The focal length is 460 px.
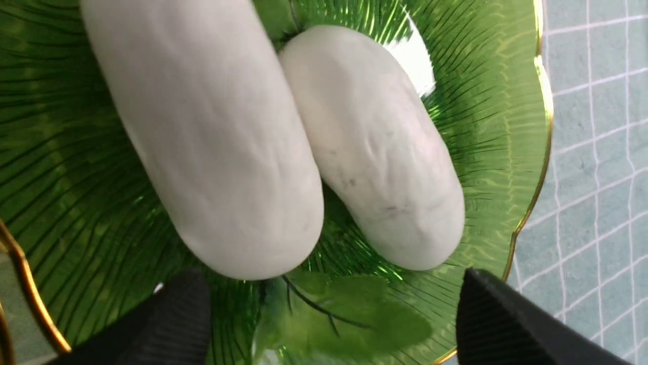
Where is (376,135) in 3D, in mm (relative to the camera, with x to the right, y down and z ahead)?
(19, -20, 177)

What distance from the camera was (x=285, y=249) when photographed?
6.66 inches

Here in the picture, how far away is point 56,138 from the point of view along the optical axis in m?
0.156

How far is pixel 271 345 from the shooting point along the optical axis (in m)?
0.201

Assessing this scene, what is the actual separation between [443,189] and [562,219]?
18.4cm

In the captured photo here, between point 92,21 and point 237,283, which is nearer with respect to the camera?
point 92,21

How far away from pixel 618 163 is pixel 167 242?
1.142 ft

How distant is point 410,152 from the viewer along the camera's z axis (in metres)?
0.181

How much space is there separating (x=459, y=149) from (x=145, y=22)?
181 mm

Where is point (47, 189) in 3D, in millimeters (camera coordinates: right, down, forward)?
(-94, 0, 155)

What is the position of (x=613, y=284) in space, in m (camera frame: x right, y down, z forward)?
(0.236, 0.079, 0.377)

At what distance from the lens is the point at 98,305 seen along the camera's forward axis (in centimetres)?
16.4

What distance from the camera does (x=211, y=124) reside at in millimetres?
147

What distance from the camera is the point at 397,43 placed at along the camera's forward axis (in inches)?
9.22

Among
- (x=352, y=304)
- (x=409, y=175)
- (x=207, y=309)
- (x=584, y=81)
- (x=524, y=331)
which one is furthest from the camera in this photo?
(x=584, y=81)

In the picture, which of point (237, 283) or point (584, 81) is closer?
point (237, 283)

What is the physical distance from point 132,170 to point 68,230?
3.0 centimetres

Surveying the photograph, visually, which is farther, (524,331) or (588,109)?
(588,109)

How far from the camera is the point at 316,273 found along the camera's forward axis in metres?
0.218

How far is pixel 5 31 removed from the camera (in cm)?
14.6

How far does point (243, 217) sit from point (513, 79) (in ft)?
0.565

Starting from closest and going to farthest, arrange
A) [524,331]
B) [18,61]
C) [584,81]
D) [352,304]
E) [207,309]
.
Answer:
[524,331] < [207,309] < [18,61] < [352,304] < [584,81]

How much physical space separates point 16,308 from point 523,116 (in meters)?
0.247
